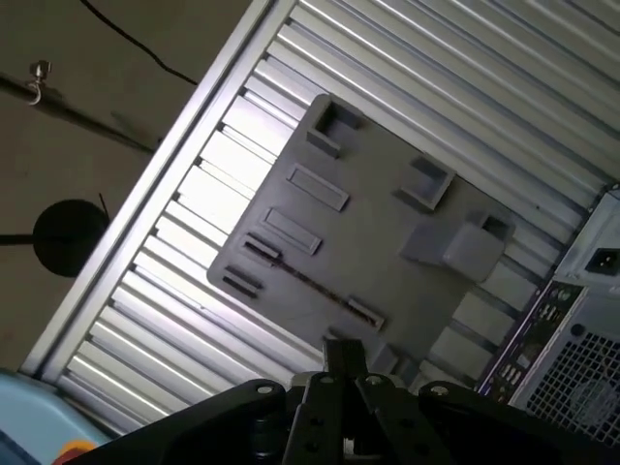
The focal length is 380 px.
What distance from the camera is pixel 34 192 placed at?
117.6 cm

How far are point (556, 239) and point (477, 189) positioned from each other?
0.305 feet

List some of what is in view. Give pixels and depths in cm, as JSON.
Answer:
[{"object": "grey holder plate", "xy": [388, 202], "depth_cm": 35.5}, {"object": "table slats", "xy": [437, 57], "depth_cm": 36.1}]

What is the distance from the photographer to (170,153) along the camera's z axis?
1.179 ft

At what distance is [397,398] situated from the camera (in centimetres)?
10.5

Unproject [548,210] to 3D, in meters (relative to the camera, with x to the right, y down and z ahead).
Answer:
(0.228, -0.025, 0.363)

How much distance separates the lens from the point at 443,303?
1.182 ft

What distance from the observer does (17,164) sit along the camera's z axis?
1172 mm

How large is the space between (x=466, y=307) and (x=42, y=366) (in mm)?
412

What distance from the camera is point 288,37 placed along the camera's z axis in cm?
36.0

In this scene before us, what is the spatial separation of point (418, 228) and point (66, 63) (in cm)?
129.8

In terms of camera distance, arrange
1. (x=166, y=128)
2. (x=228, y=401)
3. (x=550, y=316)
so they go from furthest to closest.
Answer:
(x=166, y=128)
(x=550, y=316)
(x=228, y=401)

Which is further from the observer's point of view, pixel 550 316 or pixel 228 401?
pixel 550 316

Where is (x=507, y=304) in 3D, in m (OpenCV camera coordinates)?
(0.189, 0.066, 0.366)

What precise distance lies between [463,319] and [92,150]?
3.948 feet

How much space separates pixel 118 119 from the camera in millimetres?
1173

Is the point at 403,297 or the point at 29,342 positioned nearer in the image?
the point at 403,297

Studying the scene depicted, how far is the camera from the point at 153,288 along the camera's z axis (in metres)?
0.363
